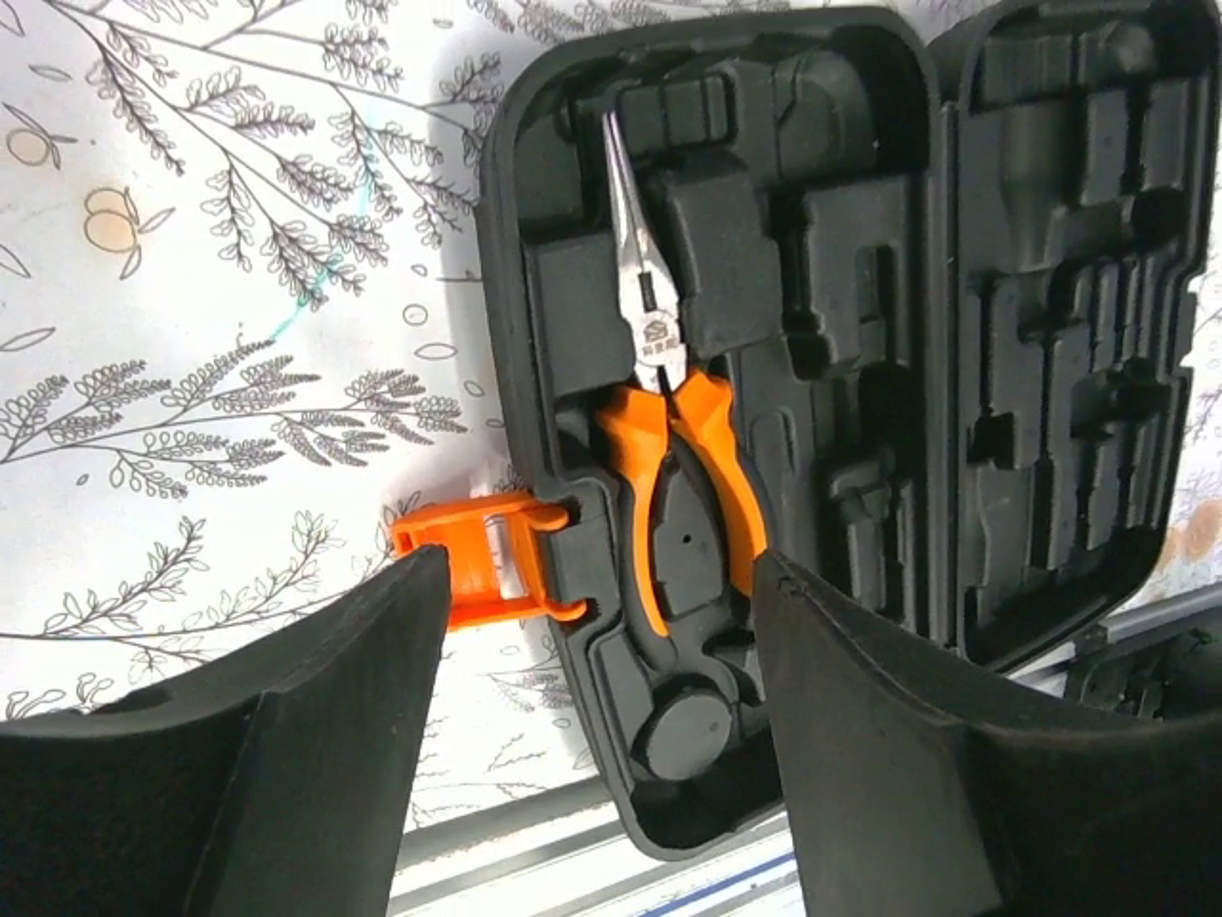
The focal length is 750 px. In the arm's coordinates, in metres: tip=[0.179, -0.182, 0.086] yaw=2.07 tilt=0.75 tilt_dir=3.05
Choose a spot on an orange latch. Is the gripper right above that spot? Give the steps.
Orange latch: at (455, 526)
Spot straight below the gripper: (477, 466)
Error right in the picture ≈ -0.010 m
Error up in the picture ≈ -0.014 m
Picture right, in the arm's axes = (cos(yaw), sin(yaw)) = (cos(2.07), sin(2.07)) = (-0.479, 0.878)
Picture up, in the arm's axes = (-sin(yaw), cos(yaw)) = (-0.878, -0.479)
Move = error right × picture right + error up × picture up = -0.010 × (-0.479, 0.878) + (-0.014) × (-0.878, -0.479) = (0.017, -0.002) m
Target = tip + move = (0.179, -0.182) + (0.017, -0.002) = (0.196, -0.184) m
Length of the move = √(0.017² + (-0.002)²) = 0.017 m
Lined up (within 0.02 m)? 0.017 < 0.02, so yes
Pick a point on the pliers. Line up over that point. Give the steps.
Pliers: at (676, 396)
Spot straight below the gripper: (477, 466)
Error right in the picture ≈ 0.052 m
Error up in the picture ≈ 0.021 m
Picture right, in the arm's axes = (cos(yaw), sin(yaw)) = (cos(2.07), sin(2.07)) = (-0.479, 0.878)
Picture up, in the arm's axes = (-sin(yaw), cos(yaw)) = (-0.878, -0.479)
Move = error right × picture right + error up × picture up = 0.052 × (-0.479, 0.878) + 0.021 × (-0.878, -0.479) = (-0.043, 0.036) m
Target = tip + move = (0.179, -0.182) + (-0.043, 0.036) = (0.136, -0.146) m
Length of the move = √((-0.043)² + 0.036²) = 0.056 m
Lined up already (within 0.02 m)? 0.056 ≥ 0.02, so no
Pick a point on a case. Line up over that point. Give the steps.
Case: at (936, 249)
Spot straight below the gripper: (477, 466)
Error right in the picture ≈ 0.140 m
Error up in the picture ≈ 0.063 m
Picture right, in the arm's axes = (cos(yaw), sin(yaw)) = (cos(2.07), sin(2.07)) = (-0.479, 0.878)
Picture up, in the arm's axes = (-sin(yaw), cos(yaw)) = (-0.878, -0.479)
Move = error right × picture right + error up × picture up = 0.140 × (-0.479, 0.878) + 0.063 × (-0.878, -0.479) = (-0.122, 0.093) m
Target = tip + move = (0.179, -0.182) + (-0.122, 0.093) = (0.057, -0.089) m
Length of the move = √((-0.122)² + 0.093²) = 0.153 m
Lined up already (within 0.02 m)? 0.153 ≥ 0.02, so no
